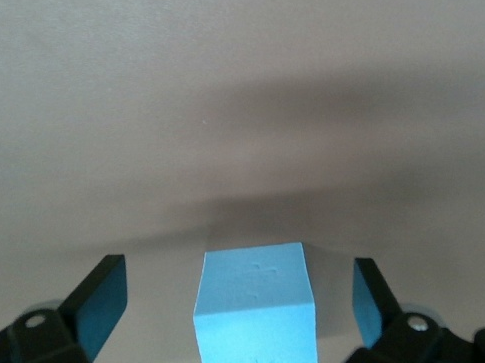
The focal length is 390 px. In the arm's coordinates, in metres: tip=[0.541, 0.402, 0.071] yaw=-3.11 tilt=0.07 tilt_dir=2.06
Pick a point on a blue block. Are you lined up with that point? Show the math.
Blue block: at (253, 315)
Going straight down, the gripper lands at: (245, 199)
Gap right in the picture ≈ 0.004 m
Gap up in the picture ≈ -0.037 m
Picture right, in the arm's axes = (cos(yaw), sin(yaw)) = (cos(-3.11), sin(-3.11)) = (-1.000, -0.032)
Picture up, in the arm's axes = (-sin(yaw), cos(yaw)) = (0.032, -1.000)
Move = gap right * picture right + gap up * picture up = 0.004 * (-1.000, -0.032) + (-0.037) * (0.032, -1.000) = (-0.005, 0.037) m
Goal = tip + move = (0.541, 0.402) + (-0.005, 0.037) = (0.536, 0.439) m
Length of the move = sqrt((-0.005)^2 + 0.037^2) = 0.037 m
Lined up (within 0.02 m)? 0.037 >= 0.02, so no
